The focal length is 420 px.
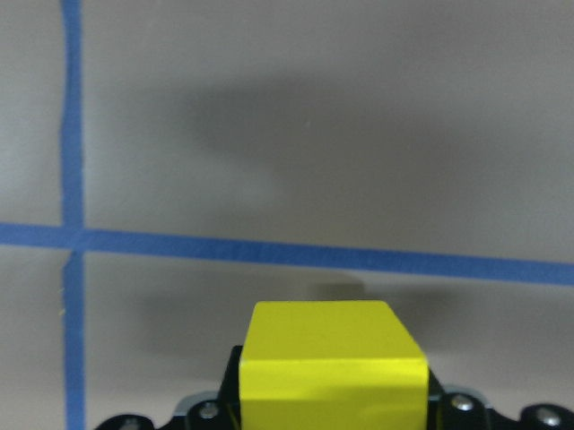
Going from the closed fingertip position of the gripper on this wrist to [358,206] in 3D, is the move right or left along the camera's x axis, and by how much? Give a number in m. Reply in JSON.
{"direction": "right", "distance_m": 0.020}

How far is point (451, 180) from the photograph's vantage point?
19.3cm

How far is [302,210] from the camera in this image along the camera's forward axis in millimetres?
197

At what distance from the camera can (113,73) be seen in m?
0.192

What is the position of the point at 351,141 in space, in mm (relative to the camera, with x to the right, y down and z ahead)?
(29, -35, 192)

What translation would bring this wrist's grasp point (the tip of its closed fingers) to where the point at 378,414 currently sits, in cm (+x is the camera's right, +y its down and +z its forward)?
(1.1, -0.5, -5.0)

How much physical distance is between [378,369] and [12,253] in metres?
0.188

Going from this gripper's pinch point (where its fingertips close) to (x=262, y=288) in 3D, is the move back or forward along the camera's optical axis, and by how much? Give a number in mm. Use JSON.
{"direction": "forward", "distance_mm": 40}

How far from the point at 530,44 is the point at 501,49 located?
1.3 cm

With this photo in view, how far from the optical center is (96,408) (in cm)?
21.4

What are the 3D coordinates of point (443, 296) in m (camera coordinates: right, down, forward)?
(0.073, 0.038, 0.198)

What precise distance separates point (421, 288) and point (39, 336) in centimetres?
19.2

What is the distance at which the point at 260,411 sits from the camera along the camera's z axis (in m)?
0.109

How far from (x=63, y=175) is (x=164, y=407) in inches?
4.99

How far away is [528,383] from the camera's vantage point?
0.206m

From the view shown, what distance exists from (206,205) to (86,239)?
6.1cm

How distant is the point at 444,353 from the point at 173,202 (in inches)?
5.94

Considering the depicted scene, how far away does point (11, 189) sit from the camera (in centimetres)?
20.1

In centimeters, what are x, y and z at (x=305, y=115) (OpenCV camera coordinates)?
(0.7, -4.7, 19.2)

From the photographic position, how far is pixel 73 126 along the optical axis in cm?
19.5

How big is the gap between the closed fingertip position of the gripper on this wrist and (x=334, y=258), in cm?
5.4

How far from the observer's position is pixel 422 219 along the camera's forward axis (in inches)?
7.71
